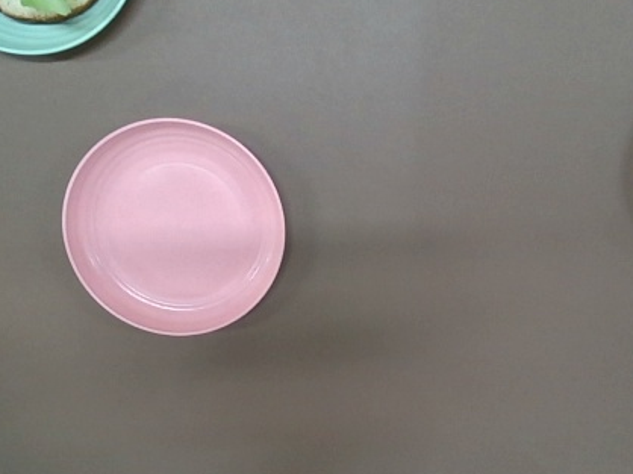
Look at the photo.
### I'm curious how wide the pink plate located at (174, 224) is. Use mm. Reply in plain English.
Width-wise, the pink plate located at (174, 224) comes in at 199 mm.

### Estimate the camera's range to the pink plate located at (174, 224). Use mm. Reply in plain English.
Relative to the camera, the pink plate located at (174, 224) sits at a depth of 546 mm.

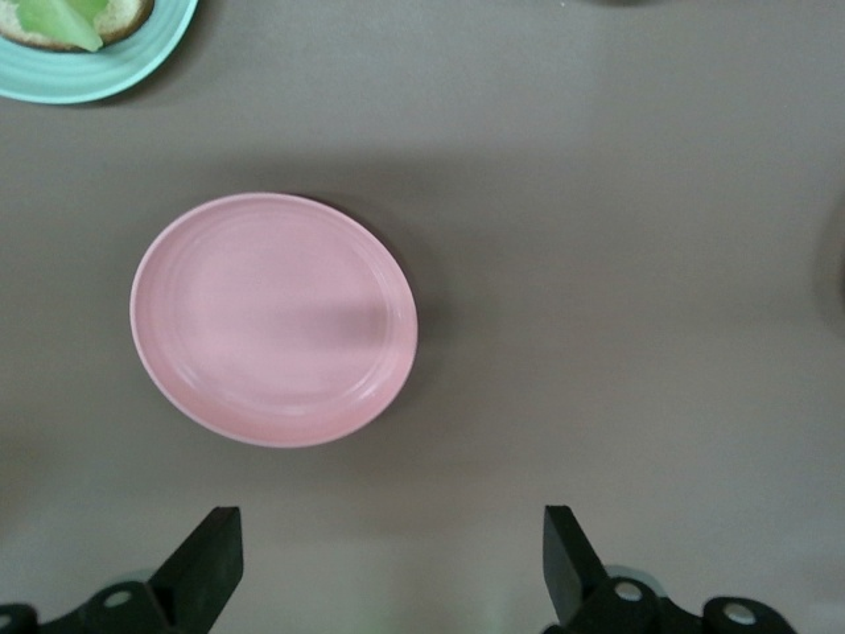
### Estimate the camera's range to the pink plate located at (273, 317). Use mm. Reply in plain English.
Relative to the camera, the pink plate located at (273, 317) sits at a depth of 381 mm.

